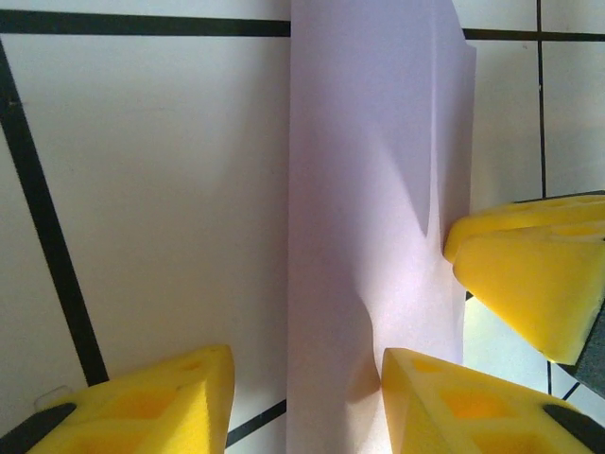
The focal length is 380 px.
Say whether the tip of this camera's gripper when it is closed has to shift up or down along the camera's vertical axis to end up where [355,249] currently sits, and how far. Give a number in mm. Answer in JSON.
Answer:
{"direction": "up", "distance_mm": 28}

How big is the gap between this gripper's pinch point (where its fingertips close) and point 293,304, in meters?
0.017

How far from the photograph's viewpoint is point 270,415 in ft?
0.341

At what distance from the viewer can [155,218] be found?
82 mm

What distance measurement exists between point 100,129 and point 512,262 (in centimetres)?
10.7

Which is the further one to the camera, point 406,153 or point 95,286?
point 406,153

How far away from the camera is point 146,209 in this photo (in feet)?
0.265

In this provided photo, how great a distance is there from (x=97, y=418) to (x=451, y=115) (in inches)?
5.39

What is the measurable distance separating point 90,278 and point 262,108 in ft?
0.182

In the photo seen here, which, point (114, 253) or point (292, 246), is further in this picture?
point (292, 246)

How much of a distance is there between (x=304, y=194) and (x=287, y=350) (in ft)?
0.142

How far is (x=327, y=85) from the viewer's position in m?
0.103

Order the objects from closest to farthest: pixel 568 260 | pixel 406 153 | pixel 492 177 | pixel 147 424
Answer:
pixel 147 424 < pixel 568 260 < pixel 406 153 < pixel 492 177

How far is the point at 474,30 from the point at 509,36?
26 millimetres

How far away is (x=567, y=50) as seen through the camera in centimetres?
18.3

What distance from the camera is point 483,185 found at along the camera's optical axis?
15.2cm

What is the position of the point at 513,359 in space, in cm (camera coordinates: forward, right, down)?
(18.1, 10.4, 6.4)

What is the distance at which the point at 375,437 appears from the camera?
113 mm

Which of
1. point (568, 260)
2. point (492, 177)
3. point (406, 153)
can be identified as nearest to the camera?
point (568, 260)

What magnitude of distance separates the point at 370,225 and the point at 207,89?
0.061 meters

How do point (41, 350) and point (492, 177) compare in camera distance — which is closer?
point (41, 350)

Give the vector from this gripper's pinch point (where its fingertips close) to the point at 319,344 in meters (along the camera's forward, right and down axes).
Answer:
(0.009, 0.004, -0.003)

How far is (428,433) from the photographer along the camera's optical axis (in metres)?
0.063

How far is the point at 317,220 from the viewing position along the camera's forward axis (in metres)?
0.105

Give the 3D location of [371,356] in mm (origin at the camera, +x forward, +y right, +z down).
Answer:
(114, 22, 39)

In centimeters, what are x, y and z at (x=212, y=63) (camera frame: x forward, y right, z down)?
(8.6, -2.0, -3.8)

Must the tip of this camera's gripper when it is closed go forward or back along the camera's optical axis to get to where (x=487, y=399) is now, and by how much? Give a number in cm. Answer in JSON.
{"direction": "back", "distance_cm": 2.3}
